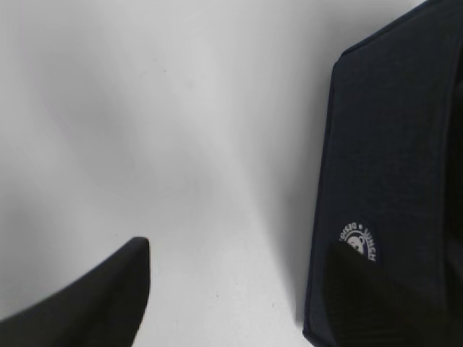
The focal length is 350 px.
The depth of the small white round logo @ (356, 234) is 23.2 centimetres.
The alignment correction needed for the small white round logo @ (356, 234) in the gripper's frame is 7.8 centimetres right and 5.2 centimetres down.
